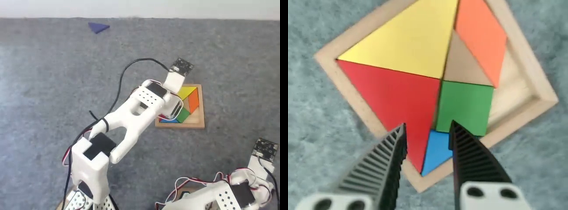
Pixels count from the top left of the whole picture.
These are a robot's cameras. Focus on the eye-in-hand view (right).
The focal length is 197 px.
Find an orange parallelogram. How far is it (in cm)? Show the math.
Pixel: (480, 35)
Opposite edges: (469, 49), (501, 28)
Size in the image = sqrt((501 - 469)^2 + (49 - 28)^2) = 38 px
Physical size ≈ 2.5 cm
Distance = focal length * physical size / size in the image = 197 * 2.5 / 38 = 13.0 cm
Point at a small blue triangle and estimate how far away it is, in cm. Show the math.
Pixel: (437, 151)
Opposite edges: (426, 152), (450, 157)
Size in the image = sqrt((450 - 426)^2 + (157 - 152)^2) = 25 px
Physical size ≈ 1.8 cm
Distance = focal length * physical size / size in the image = 197 * 1.8 / 25 = 14.2 cm
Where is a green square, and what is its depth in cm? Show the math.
Pixel: (467, 107)
Opposite edges: (438, 105), (489, 112)
Size in the image = sqrt((489 - 438)^2 + (112 - 105)^2) = 51 px
Physical size ≈ 3.6 cm
Distance = focal length * physical size / size in the image = 197 * 3.6 / 51 = 13.9 cm
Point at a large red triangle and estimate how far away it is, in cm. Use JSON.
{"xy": [390, 93], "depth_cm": 13.5}
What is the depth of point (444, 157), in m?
0.145
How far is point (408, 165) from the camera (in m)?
0.145
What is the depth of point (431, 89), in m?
0.136
